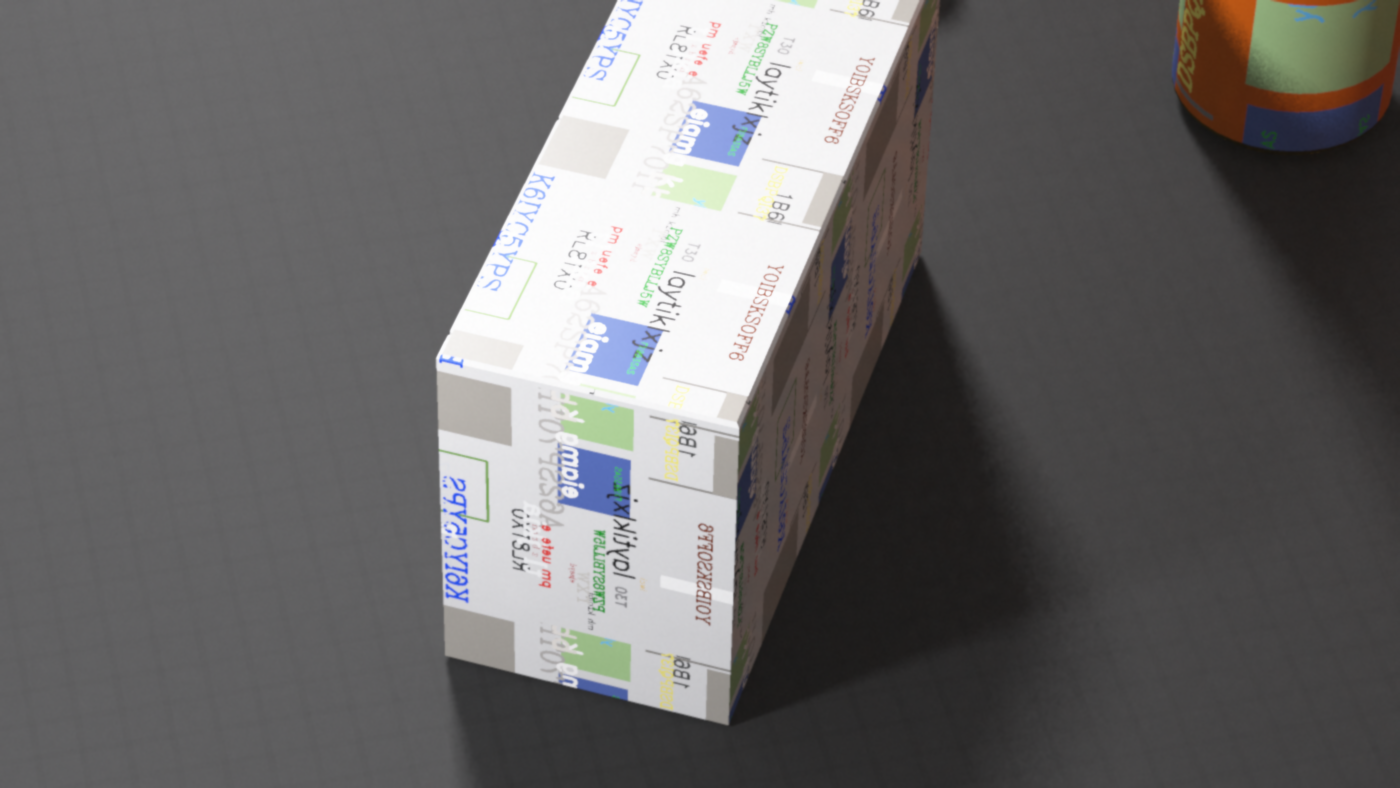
Find the distance between the box at (679, 340) and the camera. In centimetres, please. -> 90.6 cm
Could you estimate how far the point at (829, 469) is from the camera? In centimetres, please. -> 100.2 cm
How far off is the point at (151, 232) from whoever took this picture? In centimetres, please. -> 105.7 cm
From where this photo was taken, how far away is the point at (590, 29)? In centimetres, please. -> 111.3 cm
Answer this for the image: the point at (503, 151) closer to the camera than the point at (598, 192)? Reply YES or NO. -> NO
What's the distance to the point at (871, 150) from the camera position? In centimetres, please. -> 96.3 cm
How much distance separates the camera from the point at (674, 380)? In centimetres, please. -> 89.8 cm
